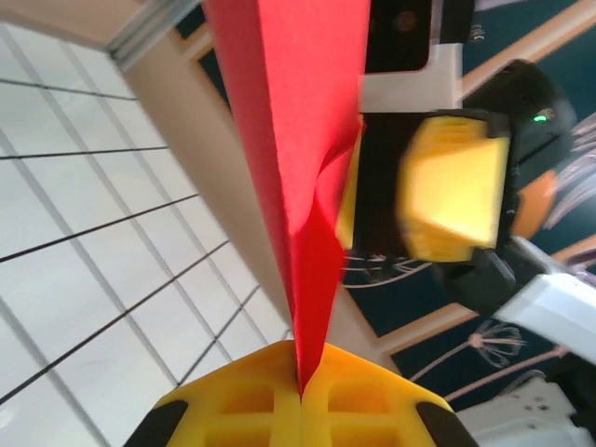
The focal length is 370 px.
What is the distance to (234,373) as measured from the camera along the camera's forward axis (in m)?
0.073

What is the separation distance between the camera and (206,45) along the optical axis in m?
0.697

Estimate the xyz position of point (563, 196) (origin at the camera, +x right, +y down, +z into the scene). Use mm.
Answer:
(461, -50, 629)

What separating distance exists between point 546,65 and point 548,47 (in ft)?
0.087

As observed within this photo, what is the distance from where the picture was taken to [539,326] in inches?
11.51

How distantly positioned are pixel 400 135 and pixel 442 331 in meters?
0.657

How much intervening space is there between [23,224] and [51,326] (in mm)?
105

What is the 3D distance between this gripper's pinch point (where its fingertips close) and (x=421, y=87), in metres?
0.135

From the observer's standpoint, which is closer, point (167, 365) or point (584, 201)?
point (167, 365)

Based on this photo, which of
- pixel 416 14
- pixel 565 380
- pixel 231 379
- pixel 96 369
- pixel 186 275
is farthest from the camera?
pixel 186 275

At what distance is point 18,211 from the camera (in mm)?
353

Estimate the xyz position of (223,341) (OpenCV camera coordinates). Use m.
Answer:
(-0.101, 0.162, 0.516)

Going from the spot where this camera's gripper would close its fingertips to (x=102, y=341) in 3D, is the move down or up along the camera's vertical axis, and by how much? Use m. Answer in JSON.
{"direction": "down", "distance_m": 0.080}

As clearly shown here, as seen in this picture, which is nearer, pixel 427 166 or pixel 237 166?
pixel 427 166

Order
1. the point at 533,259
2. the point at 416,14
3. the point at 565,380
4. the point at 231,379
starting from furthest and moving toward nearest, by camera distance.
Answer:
the point at 565,380
the point at 533,259
the point at 416,14
the point at 231,379

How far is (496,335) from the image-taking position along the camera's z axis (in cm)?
70.6

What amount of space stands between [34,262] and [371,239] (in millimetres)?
326

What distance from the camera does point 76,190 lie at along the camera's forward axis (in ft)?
1.414

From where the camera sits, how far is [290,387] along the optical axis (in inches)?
2.66

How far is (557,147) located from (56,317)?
418mm

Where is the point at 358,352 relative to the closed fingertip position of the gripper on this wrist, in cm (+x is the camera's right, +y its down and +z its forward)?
(12.9, 23.3, 68.1)

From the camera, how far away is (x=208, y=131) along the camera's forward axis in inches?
28.65

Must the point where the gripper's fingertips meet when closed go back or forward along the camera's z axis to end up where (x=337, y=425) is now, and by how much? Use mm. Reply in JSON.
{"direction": "back", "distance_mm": 37}

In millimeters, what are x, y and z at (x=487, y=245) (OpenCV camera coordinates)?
(60, 6, 114)

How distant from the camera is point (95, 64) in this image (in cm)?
60.2

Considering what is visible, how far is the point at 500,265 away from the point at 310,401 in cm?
23.8

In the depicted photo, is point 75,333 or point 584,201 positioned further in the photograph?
point 584,201
